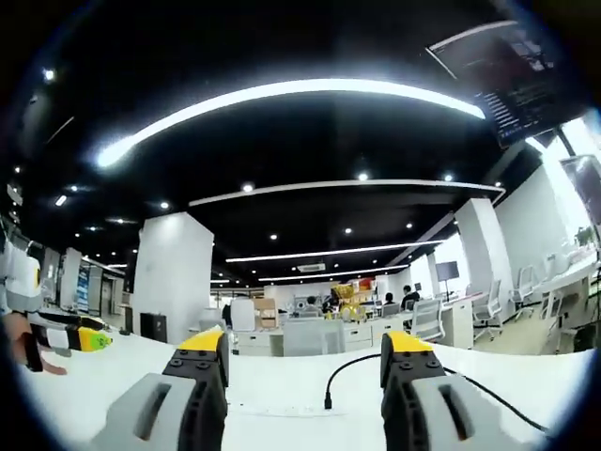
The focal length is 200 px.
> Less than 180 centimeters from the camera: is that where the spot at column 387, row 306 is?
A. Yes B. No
B
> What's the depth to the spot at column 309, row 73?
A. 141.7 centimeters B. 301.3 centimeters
A
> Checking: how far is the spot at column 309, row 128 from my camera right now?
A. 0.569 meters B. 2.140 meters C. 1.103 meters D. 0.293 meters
B
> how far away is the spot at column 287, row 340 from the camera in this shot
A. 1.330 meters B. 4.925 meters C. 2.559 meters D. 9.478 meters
A
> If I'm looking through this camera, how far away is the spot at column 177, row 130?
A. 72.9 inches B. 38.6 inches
A
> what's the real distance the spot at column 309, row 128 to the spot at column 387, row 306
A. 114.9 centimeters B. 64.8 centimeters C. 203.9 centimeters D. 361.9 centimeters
D
